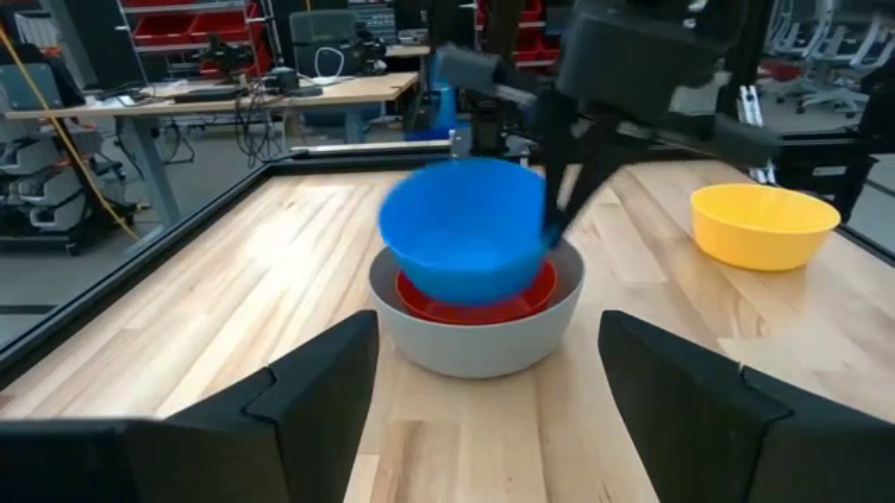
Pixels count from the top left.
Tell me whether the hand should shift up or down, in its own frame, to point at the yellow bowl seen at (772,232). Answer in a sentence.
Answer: Go down.
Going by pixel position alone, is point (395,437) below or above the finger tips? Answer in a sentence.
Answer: Point (395,437) appears below the finger tips in the shot.
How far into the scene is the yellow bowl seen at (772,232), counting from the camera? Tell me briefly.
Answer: Maybe 15.3 inches.
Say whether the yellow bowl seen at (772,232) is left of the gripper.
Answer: no
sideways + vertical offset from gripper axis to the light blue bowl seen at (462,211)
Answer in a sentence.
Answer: Go 0.1 inches left and 1.4 inches down.
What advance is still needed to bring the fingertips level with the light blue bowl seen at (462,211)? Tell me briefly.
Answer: Still 10.2 inches.
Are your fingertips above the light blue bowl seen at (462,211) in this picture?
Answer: No.
